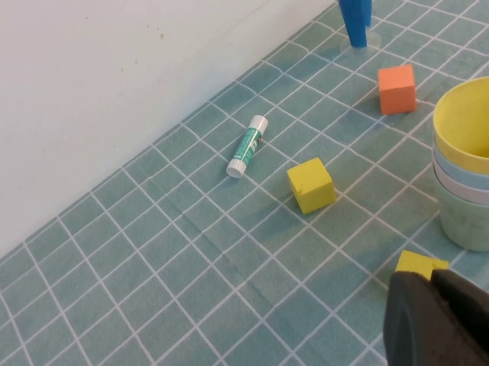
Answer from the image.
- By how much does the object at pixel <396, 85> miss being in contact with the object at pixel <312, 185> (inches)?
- roughly 4.3 inches
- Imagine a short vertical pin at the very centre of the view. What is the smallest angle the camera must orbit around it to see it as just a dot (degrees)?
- roughly 43 degrees
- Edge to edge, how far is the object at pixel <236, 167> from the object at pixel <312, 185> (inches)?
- roughly 2.8 inches
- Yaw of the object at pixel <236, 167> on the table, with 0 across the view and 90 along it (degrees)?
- roughly 65 degrees
